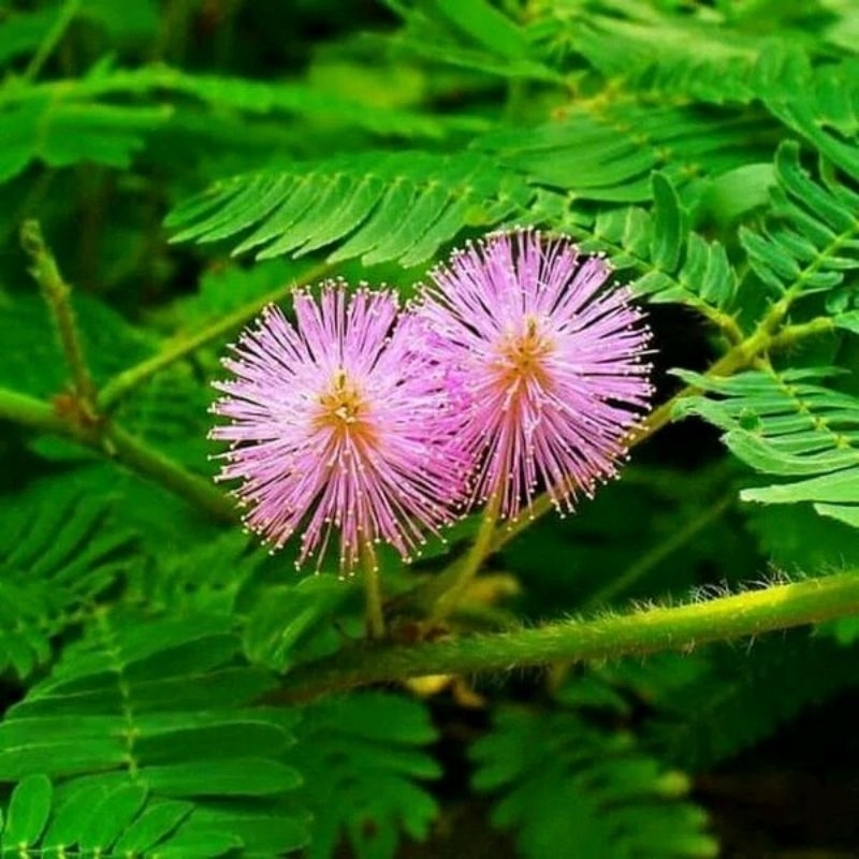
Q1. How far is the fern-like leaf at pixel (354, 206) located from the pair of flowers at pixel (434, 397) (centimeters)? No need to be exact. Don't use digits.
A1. four centimetres

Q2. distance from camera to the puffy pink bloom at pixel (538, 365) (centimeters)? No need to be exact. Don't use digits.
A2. nineteen centimetres

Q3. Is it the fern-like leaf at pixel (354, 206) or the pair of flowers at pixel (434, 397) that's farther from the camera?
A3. the fern-like leaf

